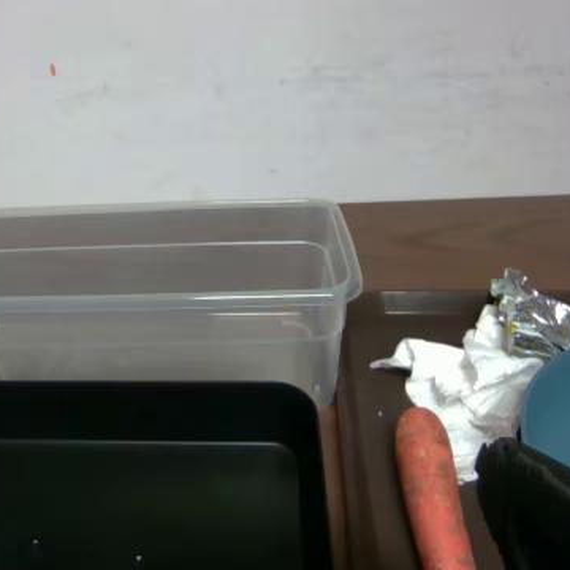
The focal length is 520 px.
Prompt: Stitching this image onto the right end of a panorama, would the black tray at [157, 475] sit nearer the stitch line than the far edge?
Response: yes

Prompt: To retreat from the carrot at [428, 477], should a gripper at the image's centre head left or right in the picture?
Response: left

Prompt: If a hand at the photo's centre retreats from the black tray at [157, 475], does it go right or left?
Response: right

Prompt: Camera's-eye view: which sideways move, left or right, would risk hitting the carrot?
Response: right

